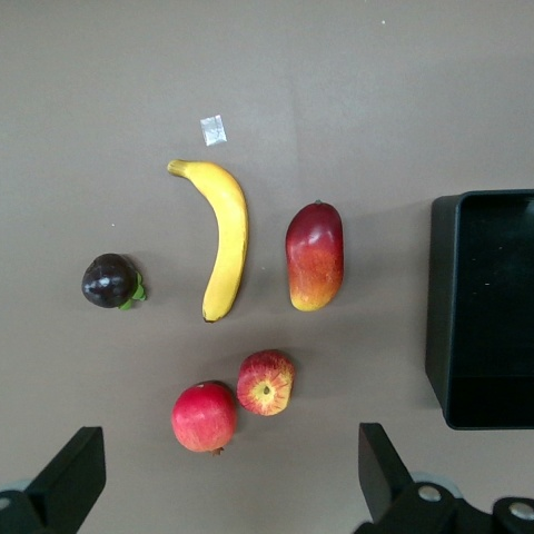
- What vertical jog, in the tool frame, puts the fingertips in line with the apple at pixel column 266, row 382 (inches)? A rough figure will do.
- It's 3in down in the gripper's frame.
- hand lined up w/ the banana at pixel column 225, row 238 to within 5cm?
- nope
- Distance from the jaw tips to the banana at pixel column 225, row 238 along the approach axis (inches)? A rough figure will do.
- About 12in.
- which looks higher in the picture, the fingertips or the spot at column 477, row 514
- In the picture, the fingertips appear higher than the spot at column 477, row 514.
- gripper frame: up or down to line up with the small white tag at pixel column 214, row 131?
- Move up.
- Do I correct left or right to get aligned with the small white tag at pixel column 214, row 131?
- Confirmed: left.
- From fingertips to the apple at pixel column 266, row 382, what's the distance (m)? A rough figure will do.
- About 0.32m from the apple at pixel column 266, row 382.
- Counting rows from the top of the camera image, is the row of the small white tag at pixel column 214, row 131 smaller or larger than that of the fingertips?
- The row number is smaller for the small white tag at pixel column 214, row 131.
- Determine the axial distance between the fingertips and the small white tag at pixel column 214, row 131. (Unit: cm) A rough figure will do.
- I'd say 34cm.
